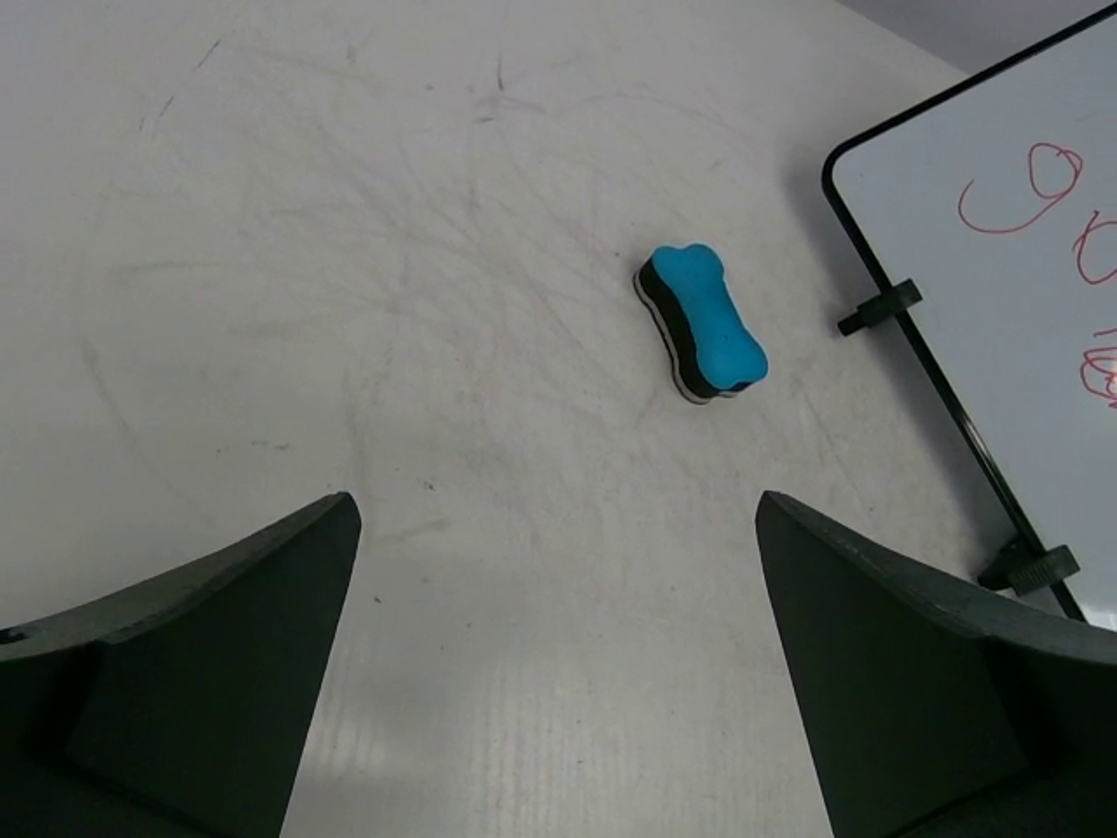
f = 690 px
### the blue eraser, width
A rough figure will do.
approximately 3 cm

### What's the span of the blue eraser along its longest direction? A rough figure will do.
approximately 7 cm

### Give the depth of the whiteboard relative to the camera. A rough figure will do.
approximately 35 cm

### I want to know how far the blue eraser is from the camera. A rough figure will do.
approximately 30 cm

